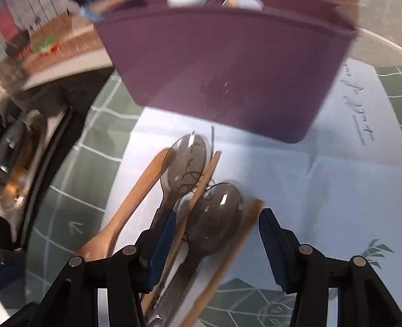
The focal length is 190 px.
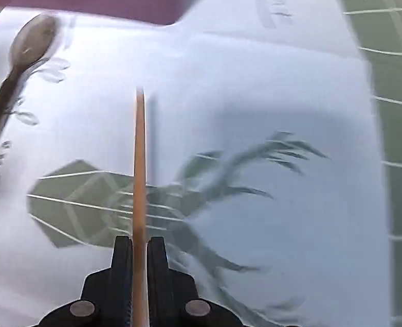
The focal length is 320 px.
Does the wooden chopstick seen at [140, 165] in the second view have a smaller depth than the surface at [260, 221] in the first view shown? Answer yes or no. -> no
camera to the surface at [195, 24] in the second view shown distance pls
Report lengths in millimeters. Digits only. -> 210
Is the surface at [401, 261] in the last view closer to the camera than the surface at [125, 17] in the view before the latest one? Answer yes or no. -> no
